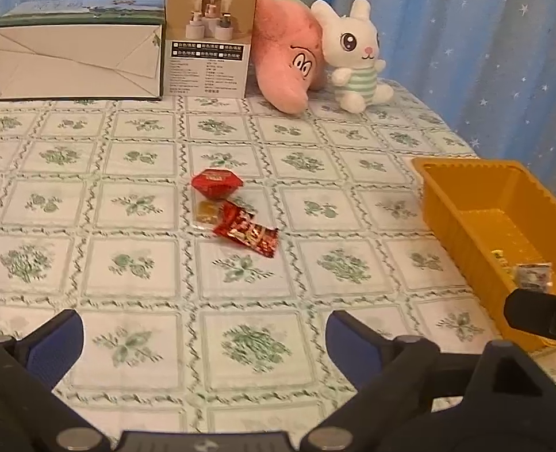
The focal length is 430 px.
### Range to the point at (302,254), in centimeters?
~42.9 centimeters

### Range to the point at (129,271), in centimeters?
~36.7 centimeters

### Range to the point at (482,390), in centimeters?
~7.4 centimeters

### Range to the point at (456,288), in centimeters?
~43.0 centimeters

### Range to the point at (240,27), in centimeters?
~60.9 centimeters

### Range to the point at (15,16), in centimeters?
~52.4 centimeters

